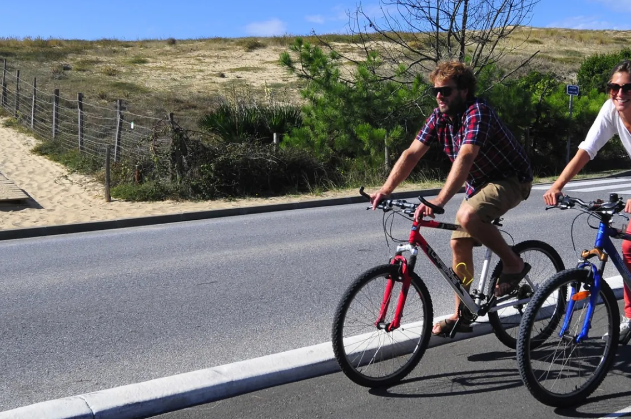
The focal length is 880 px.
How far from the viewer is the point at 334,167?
66.4 ft

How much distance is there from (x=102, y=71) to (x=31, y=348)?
38719mm

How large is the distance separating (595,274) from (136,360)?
9.79 ft

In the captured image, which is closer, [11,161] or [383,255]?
[383,255]

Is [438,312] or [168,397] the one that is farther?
[438,312]

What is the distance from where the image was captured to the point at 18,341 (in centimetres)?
649

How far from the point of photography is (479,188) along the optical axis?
17.9ft

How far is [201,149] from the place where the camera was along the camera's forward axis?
18.1m

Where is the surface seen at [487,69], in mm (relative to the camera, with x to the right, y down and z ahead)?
(4221, -3444, 21478)

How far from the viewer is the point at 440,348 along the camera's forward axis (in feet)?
19.7

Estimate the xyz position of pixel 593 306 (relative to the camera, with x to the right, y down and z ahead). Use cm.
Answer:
(153, 53, 479)

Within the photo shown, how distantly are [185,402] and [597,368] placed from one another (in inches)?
90.6

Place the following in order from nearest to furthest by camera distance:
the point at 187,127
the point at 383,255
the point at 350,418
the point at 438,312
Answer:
the point at 350,418
the point at 438,312
the point at 383,255
the point at 187,127

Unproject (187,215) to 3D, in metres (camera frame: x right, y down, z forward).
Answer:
(-2.17, 0.10, 15.11)

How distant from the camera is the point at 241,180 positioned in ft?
59.8

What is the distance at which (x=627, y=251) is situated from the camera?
5.31m

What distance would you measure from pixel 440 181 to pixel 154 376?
15634 mm

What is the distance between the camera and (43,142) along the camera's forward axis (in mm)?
23977

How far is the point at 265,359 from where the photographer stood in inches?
216

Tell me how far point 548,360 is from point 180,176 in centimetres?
1364

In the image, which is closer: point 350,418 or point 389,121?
point 350,418

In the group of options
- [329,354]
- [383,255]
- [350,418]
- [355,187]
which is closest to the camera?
[350,418]

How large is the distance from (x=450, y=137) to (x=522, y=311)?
1157mm
